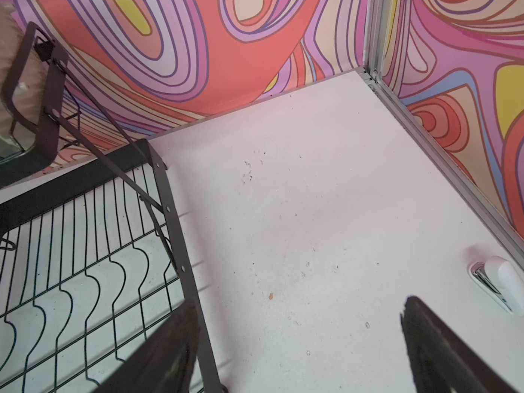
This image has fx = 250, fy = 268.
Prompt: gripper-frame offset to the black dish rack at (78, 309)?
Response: Left 289 mm, down 222 mm, forward 161 mm

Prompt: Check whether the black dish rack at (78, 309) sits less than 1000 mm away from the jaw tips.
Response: Yes

